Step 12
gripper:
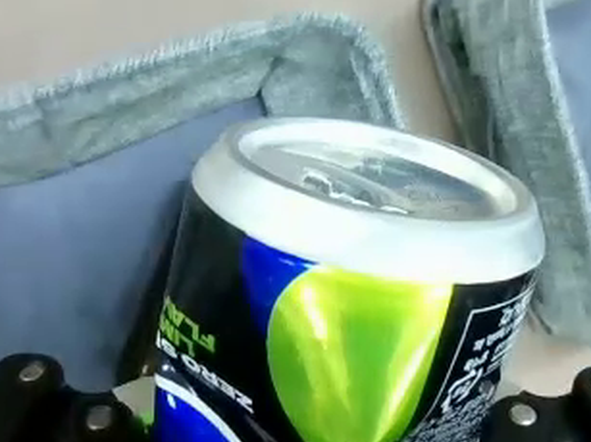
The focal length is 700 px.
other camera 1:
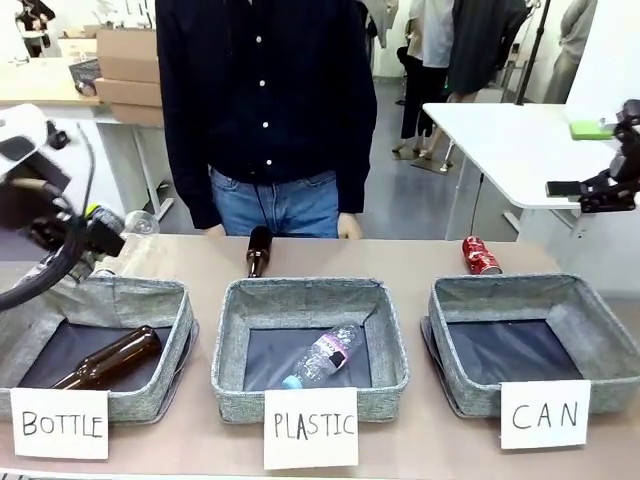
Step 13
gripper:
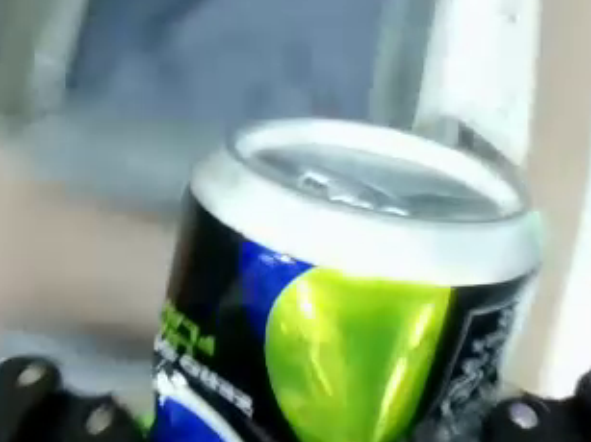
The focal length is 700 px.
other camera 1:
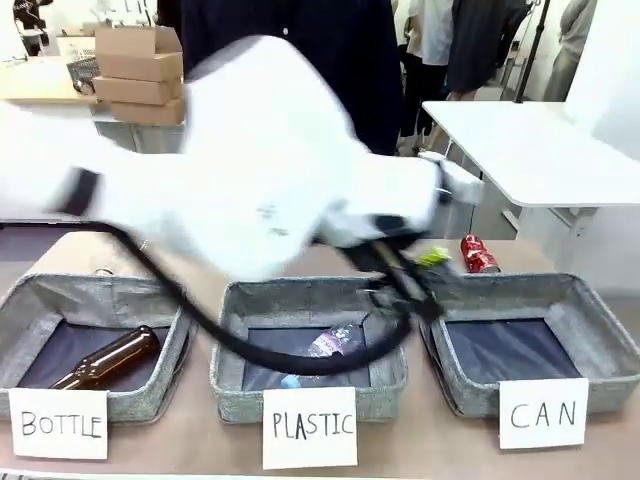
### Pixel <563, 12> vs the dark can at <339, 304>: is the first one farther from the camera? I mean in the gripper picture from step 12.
Yes.

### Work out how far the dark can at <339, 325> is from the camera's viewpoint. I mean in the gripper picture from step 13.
0.089 m.

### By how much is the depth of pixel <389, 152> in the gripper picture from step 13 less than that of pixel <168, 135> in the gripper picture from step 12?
0.245 m.

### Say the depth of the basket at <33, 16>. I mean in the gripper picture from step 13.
0.342 m.

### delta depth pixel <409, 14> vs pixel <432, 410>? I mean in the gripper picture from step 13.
0.271 m.

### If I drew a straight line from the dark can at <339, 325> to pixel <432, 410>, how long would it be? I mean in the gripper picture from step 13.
0.020 m.

